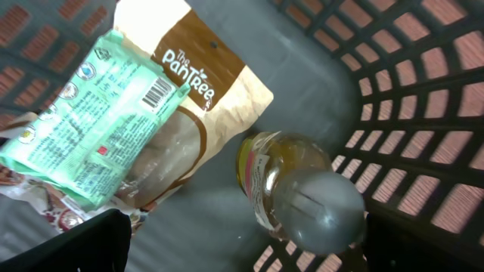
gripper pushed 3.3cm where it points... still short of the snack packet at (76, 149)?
yes
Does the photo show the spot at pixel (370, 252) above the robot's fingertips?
no
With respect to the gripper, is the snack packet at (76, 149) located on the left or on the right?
left
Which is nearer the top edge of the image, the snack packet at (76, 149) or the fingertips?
the snack packet at (76, 149)
